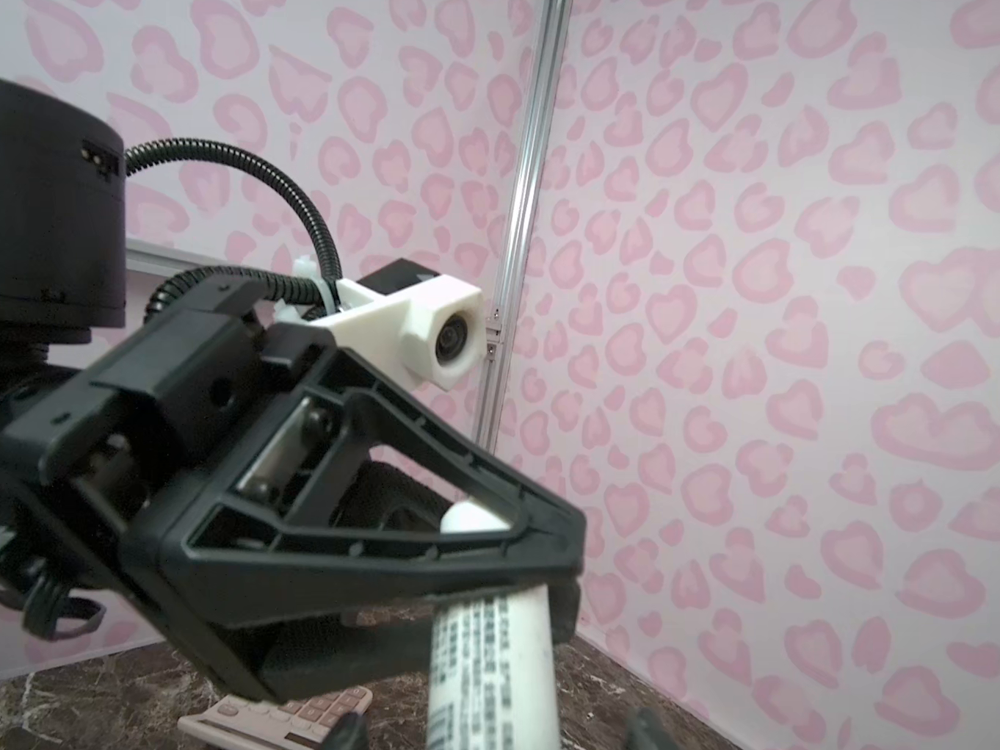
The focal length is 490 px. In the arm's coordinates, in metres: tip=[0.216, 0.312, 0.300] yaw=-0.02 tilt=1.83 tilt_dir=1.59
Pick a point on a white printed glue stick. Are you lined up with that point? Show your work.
White printed glue stick: at (495, 704)
Spot straight below the gripper: (488, 702)
Error right in the image ≈ 0.000 m
Error up in the image ≈ -0.004 m
Image right, in the arm's axes = (cos(yaw), sin(yaw)) = (cos(-0.02), sin(-0.02)) = (1.000, -0.020)
Image up, in the arm's axes = (-sin(yaw), cos(yaw)) = (0.020, 1.000)
Move = error right * image right + error up * image up = 0.000 * (1.000, -0.020) + (-0.004) * (0.020, 1.000) = (0.000, -0.004) m
New position = tip + move = (0.216, 0.312) + (0.000, -0.004) = (0.216, 0.308) m
Length of the move = sqrt(0.000^2 + (-0.004)^2) = 0.004 m
Lined up (within 0.02 m)? 0.004 < 0.02, so yes
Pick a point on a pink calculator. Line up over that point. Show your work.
Pink calculator: at (283, 722)
Spot straight below the gripper: (488, 702)
Error right in the image ≈ -0.142 m
Error up in the image ≈ 0.300 m (measured in the arm's xy plane; from this camera angle, the point appears below the landing spot)
Image right, in the arm's axes = (cos(yaw), sin(yaw)) = (cos(-0.02), sin(-0.02)) = (1.000, -0.020)
Image up, in the arm's axes = (-sin(yaw), cos(yaw)) = (0.020, 1.000)
Move = error right * image right + error up * image up = -0.142 * (1.000, -0.020) + 0.300 * (0.020, 1.000) = (-0.136, 0.303) m
New position = tip + move = (0.216, 0.312) + (-0.136, 0.303) = (0.080, 0.615) m
Length of the move = sqrt((-0.136)^2 + 0.303^2) = 0.332 m
Already lined up (within 0.02 m)? 0.332 >= 0.02, so no
